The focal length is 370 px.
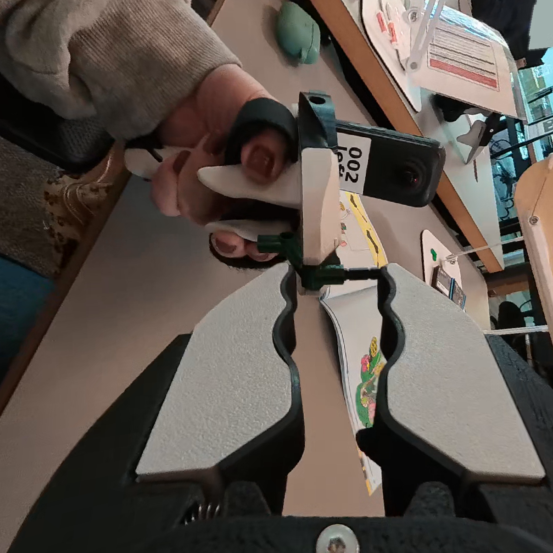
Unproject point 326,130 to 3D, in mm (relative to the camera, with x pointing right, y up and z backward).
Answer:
(24, 64, -163)

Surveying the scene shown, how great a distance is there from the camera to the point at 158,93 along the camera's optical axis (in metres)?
0.215

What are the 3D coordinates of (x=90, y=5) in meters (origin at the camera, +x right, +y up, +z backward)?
(-0.083, 0.126, -0.196)

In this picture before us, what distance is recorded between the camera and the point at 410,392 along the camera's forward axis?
0.239 ft

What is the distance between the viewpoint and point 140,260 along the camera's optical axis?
24.4cm

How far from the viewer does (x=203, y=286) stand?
270 millimetres

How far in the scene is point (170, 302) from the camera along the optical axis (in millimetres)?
251

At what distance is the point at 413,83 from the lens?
0.532m

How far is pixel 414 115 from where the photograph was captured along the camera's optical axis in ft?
1.786

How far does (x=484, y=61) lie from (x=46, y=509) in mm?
771

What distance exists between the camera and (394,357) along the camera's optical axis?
3.29 inches

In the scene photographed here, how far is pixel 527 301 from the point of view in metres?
2.911

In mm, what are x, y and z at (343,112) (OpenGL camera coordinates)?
(95, 216, -486)
